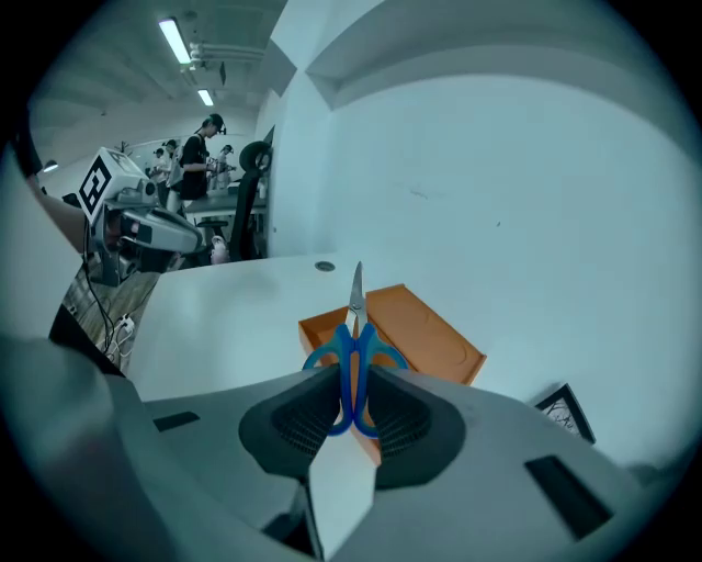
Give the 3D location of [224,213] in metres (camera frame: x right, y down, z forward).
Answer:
(-1.011, -0.537, 1.071)

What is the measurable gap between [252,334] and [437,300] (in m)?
0.42

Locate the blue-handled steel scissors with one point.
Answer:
(353, 352)

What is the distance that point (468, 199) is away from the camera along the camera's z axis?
0.890ft

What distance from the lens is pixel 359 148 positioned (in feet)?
1.64

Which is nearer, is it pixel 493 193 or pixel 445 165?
pixel 493 193

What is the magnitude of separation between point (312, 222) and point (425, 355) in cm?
86.5

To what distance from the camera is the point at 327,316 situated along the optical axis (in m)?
0.32

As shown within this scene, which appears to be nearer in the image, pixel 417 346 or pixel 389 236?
pixel 417 346

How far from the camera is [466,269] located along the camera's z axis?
302mm

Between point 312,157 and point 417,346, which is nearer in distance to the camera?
point 417,346

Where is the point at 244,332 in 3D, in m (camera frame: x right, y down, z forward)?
(-0.232, 0.110, 0.313)

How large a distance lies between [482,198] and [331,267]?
0.49m

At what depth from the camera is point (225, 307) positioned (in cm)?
34.8

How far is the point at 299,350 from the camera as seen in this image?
0.31 meters

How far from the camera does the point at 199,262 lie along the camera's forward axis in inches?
35.70

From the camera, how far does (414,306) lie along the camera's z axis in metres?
0.37

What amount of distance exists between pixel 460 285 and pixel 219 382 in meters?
0.50
